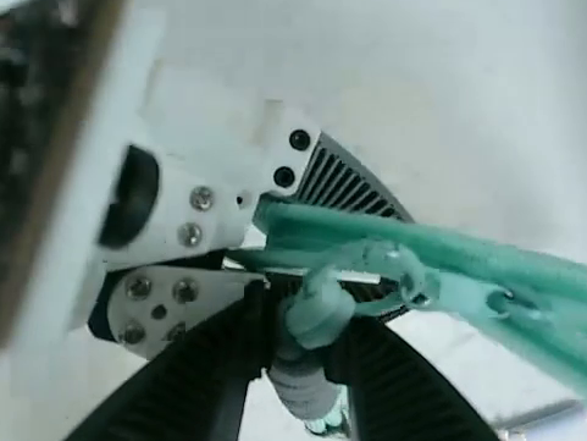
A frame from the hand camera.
[request] How far away does point column 454, row 69 sit from the point where this was shot?
[reply] 0.362 meters.
[request] Quick one: point column 399, row 404 or point column 468, row 304, which is farther out from the camera?
[reply] Point column 468, row 304.
[request] What's the camera depth reading for point column 410, row 94?
[reply] 0.353 meters.
[request] how far apart point column 305, row 237 and point column 550, row 392
[reply] 0.330 meters.
[request] Which is farther away in this picture, point column 352, row 258 or point column 305, row 237?
[reply] Point column 305, row 237.
